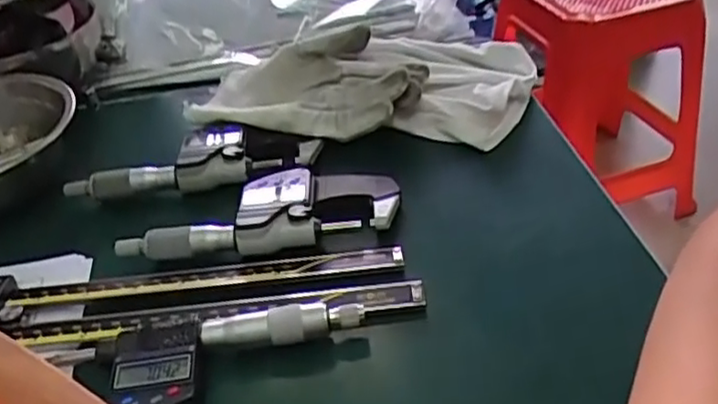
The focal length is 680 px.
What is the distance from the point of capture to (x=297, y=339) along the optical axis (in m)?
0.322

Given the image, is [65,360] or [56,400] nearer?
[56,400]

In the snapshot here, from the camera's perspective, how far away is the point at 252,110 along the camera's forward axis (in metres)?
0.451

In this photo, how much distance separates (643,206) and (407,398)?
1270mm

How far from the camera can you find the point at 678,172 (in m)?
1.383

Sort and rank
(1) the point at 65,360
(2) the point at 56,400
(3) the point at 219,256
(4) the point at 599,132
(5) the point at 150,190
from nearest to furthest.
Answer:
(2) the point at 56,400 → (1) the point at 65,360 → (3) the point at 219,256 → (5) the point at 150,190 → (4) the point at 599,132

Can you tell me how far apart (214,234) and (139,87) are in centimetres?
21.7

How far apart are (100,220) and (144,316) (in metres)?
0.110

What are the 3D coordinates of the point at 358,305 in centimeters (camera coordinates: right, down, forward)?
(0.0, 5.0, 33.1)

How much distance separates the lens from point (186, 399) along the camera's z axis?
0.296m

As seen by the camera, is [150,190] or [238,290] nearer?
[238,290]

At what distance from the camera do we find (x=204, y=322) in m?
0.331

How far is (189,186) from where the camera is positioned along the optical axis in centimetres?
42.4

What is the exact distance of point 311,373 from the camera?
13.01 inches

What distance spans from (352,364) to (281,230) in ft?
0.270

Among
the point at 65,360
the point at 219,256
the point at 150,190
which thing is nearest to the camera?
the point at 65,360

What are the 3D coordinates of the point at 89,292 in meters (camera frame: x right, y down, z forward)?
(-0.141, 0.047, 0.360)

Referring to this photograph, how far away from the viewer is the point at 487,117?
0.430 metres

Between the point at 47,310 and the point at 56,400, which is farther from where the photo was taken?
the point at 47,310

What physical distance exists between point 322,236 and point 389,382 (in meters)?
0.087

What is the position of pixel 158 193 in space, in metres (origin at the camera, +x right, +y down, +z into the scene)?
(-0.125, -0.005, 0.427)

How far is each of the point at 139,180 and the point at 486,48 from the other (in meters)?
0.254

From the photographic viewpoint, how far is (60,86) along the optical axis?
1.516ft
